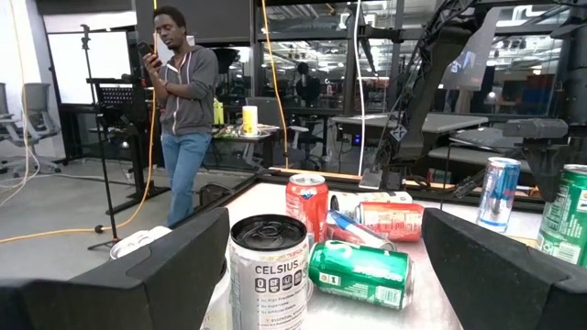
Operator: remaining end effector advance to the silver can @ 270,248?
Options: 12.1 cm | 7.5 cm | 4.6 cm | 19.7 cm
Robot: 7.5 cm
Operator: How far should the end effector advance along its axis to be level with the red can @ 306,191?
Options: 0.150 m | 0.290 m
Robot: 0.290 m
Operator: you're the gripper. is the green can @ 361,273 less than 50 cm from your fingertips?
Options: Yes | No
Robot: Yes
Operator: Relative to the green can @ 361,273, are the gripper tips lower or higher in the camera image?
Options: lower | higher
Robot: higher
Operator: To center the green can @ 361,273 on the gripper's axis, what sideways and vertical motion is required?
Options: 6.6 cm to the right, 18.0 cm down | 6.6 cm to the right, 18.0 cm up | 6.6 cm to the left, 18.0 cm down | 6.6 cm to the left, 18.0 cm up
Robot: 6.6 cm to the right, 18.0 cm down
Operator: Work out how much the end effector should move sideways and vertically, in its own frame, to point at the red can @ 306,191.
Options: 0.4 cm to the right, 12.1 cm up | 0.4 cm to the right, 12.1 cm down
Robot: 0.4 cm to the right, 12.1 cm down
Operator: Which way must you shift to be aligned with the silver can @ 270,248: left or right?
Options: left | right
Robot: left
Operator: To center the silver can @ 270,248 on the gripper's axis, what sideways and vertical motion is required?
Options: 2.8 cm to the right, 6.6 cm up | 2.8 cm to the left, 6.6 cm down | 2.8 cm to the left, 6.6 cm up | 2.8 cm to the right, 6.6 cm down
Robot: 2.8 cm to the left, 6.6 cm down
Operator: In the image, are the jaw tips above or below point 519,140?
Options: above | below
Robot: below
